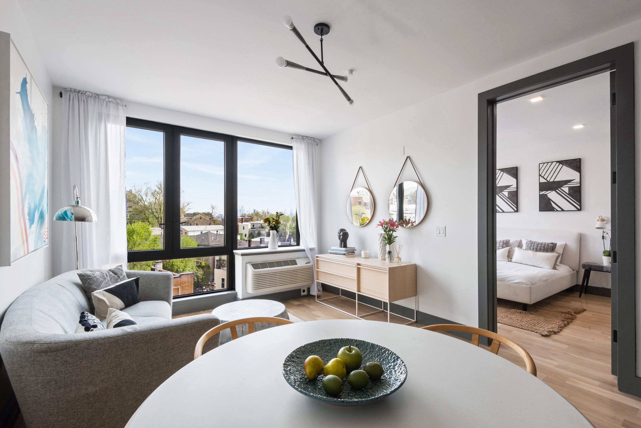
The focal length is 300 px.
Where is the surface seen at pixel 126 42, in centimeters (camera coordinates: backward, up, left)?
(-228, 129, 145)

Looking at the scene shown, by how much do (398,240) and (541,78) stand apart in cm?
209

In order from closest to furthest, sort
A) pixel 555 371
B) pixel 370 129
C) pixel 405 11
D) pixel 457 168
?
pixel 405 11, pixel 555 371, pixel 457 168, pixel 370 129

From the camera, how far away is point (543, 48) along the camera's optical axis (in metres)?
2.38

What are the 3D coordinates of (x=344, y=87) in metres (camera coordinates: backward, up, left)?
(-3.09, 1.28, -0.25)

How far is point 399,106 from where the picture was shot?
364 cm

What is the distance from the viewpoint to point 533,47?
2.37 m

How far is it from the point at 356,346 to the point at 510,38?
247 centimetres

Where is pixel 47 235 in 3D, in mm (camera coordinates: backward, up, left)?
(-2559, -178, 2304)

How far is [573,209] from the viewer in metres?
4.93

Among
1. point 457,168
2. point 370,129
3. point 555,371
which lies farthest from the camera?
point 370,129

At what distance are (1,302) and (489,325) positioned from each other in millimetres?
3526

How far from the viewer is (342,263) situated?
3.92 meters

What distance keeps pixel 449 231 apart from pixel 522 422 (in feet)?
8.60

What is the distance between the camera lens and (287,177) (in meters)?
4.97

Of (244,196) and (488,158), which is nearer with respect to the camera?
(488,158)

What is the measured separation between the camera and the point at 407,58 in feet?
8.27

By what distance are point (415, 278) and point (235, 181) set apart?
109 inches

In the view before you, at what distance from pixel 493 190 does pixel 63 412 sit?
331 centimetres

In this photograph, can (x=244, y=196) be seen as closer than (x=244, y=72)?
No

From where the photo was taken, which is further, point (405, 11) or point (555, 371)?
point (555, 371)

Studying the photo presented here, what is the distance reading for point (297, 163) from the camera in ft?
15.7

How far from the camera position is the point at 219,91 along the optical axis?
3.16 meters
